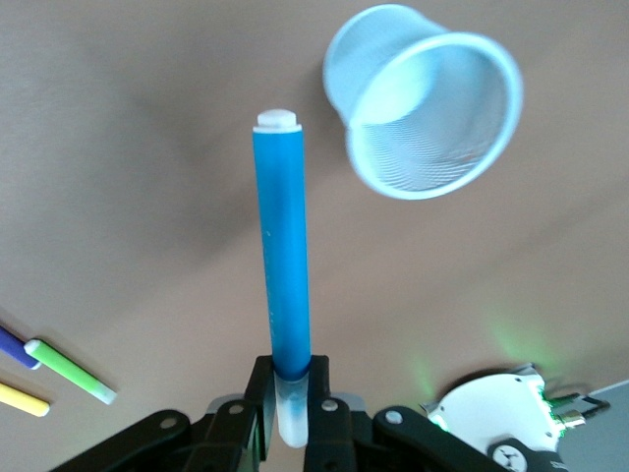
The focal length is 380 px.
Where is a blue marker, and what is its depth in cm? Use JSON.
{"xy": [278, 137], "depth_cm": 10.9}
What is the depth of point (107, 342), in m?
0.419
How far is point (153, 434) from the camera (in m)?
0.103
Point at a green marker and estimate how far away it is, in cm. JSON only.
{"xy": [35, 348], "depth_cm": 39.2}
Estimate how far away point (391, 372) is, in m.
0.540
